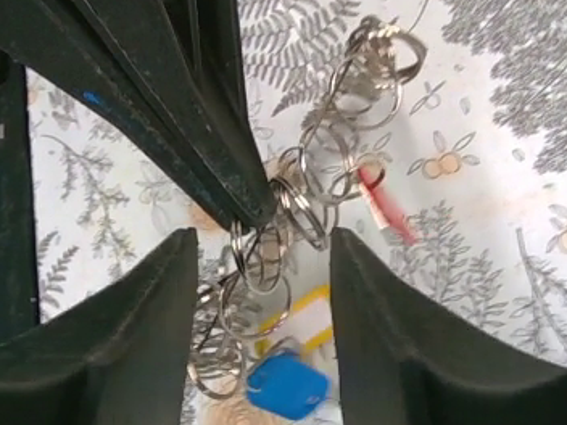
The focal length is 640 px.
Would you say the spot at pixel <99, 147> or the spot at pixel <379, 338> is farther from the camera? Answer in JSON.
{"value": "spot at pixel <99, 147>"}

Depth to the spot at pixel <392, 210>, please. Give it in cm. No need to be exact. Answer in JSON.
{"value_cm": 28}

depth of the spot at pixel <419, 324>
Give it in cm. No need to be exact. Answer in JSON.
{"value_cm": 9}

Measure the straight-line distance from the spot at pixel <392, 210> to the spot at pixel <537, 71>. Give it in cm. No need to be exact. Answer in JSON.
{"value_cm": 9}

